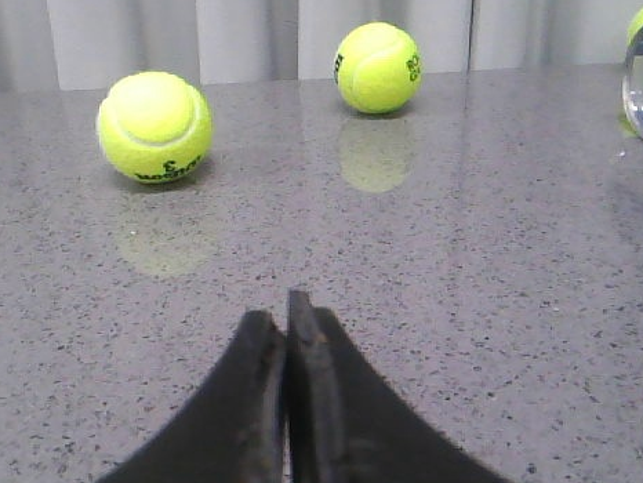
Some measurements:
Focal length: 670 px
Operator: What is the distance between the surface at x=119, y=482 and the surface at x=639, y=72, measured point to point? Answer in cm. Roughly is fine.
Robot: 48 cm
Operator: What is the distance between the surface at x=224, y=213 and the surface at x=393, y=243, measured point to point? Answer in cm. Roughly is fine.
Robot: 10 cm
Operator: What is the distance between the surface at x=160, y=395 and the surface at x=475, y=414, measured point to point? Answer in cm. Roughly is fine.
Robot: 11 cm
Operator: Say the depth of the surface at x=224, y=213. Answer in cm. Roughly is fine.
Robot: 37 cm
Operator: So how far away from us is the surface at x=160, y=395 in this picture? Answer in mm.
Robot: 237 mm
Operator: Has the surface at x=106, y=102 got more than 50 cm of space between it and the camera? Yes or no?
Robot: no
